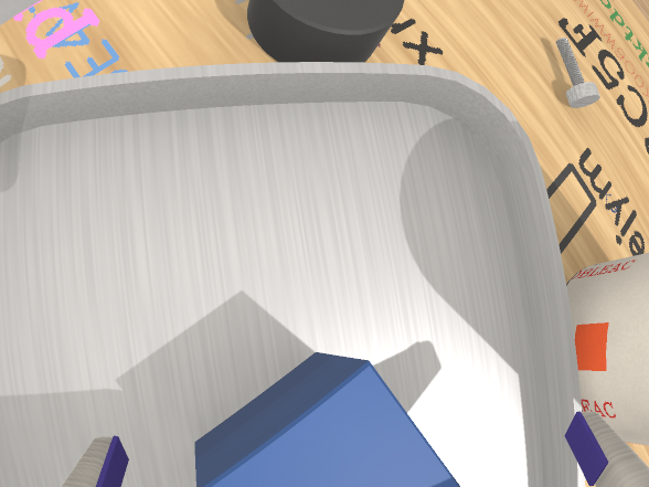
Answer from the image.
Is the bolt located at 580,88 less than 20 inches away from where the picture was taken? Answer: yes
Please tell me whether the block located at 323,446 or the tray located at 233,274 is farther from the camera. Answer: Depth comparison of the block located at 323,446 and the tray located at 233,274: the farther is the tray.
Find which of point 444,152 and the cylinder located at 322,16 lies farther from the camera. Answer: Between point 444,152 and the cylinder located at 322,16, the more distant from the lens is point 444,152.
distance from camera to point 503,342? Measure in inches. Roughly is fine. Answer: Measured from the camera, point 503,342 is 6 inches away.
the depth at point 604,101? Measure in inches. Roughly is fine. Answer: The distance between the lens and point 604,101 is 7 inches.
Point 523,377 vs point 287,21: is the first one farther from the camera? Answer: yes
what is distance of point 307,352 to the camera
Measure in inches. Roughly is fine. Answer: Point 307,352 is at a depth of 5 inches.
Estimate the distance that separates point 287,21 and the tray located at 233,274. Measure in inches. Roughly is fine. Answer: The 3D distance between point 287,21 and the tray located at 233,274 comes to 3 inches.
